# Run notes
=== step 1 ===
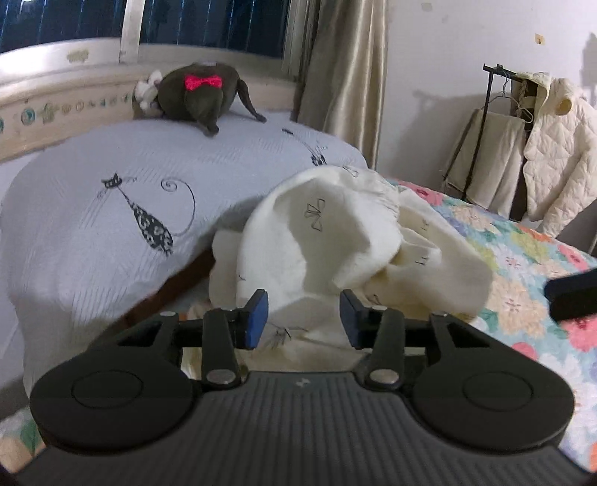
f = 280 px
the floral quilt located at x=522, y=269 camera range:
475 mm
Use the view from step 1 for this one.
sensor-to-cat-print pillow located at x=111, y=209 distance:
226 mm
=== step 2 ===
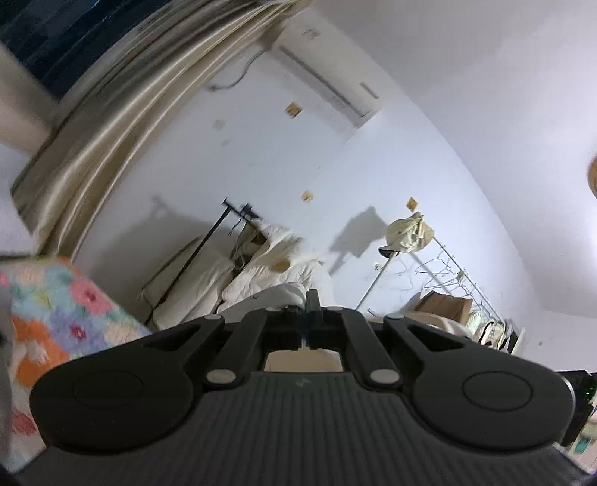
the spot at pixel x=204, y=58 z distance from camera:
954 mm
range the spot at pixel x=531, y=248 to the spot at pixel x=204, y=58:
2762 mm
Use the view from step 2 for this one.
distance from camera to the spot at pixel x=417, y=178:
1701 mm
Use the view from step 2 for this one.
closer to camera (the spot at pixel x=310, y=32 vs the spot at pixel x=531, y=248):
the spot at pixel x=310, y=32
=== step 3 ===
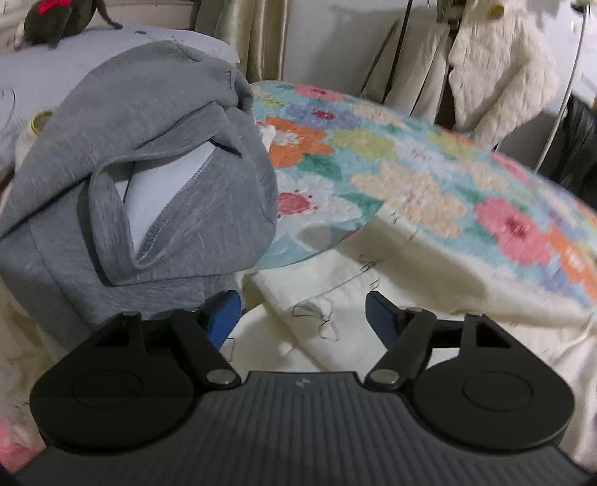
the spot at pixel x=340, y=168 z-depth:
352 mm
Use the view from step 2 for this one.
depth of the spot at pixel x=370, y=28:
1324 mm
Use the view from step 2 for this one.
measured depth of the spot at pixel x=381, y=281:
1660 mm
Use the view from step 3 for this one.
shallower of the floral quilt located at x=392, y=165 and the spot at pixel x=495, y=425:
the spot at pixel x=495, y=425
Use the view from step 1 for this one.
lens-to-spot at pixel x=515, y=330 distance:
324 mm
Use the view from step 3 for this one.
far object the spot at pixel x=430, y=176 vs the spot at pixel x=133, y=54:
the spot at pixel x=430, y=176
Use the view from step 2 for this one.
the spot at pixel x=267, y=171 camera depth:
1439 mm
